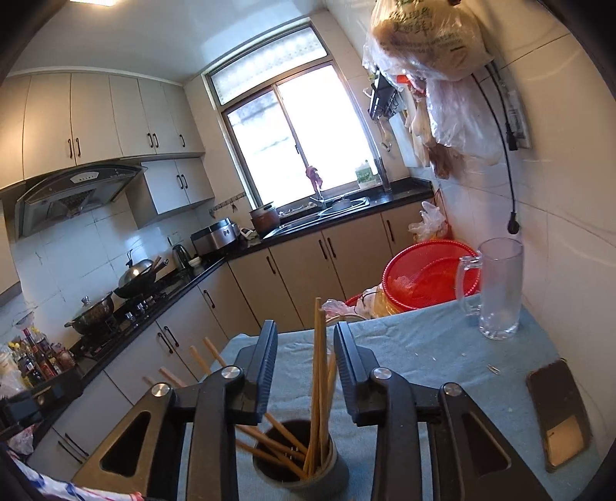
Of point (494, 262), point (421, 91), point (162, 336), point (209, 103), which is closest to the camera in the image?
point (494, 262)

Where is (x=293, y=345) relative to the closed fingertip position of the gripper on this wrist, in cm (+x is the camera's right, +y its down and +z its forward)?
(-2.4, 13.9, 37.7)

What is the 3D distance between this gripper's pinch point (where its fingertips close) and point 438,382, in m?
0.283

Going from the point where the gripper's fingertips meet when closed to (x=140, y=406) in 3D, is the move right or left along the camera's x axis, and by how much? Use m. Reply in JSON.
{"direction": "left", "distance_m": 0.053}

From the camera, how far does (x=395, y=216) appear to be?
1254 mm

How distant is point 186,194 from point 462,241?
192.2 centimetres

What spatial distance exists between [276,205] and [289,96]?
1.014 metres

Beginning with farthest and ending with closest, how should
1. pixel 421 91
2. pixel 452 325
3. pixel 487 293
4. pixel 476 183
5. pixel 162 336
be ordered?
pixel 162 336
pixel 476 183
pixel 421 91
pixel 452 325
pixel 487 293

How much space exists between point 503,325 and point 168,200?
1.912m

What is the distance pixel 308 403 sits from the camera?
342 mm

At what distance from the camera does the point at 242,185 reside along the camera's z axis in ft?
6.473

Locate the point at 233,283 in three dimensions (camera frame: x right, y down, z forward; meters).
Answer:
(-0.510, 0.124, 1.665)

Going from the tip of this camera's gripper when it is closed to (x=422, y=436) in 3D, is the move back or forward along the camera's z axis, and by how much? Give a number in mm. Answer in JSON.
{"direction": "forward", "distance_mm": 64}

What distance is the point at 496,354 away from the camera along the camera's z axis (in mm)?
262

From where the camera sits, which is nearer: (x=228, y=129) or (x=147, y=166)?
(x=147, y=166)

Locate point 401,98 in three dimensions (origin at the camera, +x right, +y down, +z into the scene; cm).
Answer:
(48.5, -83.1, 88.2)

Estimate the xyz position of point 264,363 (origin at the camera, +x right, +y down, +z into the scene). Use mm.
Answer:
(-15, 38, 86)

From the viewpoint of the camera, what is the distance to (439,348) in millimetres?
337

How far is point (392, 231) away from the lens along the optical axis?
129.2cm

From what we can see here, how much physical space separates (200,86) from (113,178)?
4.771ft

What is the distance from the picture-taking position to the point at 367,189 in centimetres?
175.3

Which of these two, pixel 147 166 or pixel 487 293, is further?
pixel 147 166

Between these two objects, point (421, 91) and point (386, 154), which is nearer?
point (421, 91)

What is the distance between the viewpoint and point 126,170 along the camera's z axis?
1004 mm

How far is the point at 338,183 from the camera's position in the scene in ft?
6.074

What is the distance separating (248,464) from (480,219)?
911 mm

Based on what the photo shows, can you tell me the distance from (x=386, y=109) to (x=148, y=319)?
6.150 feet
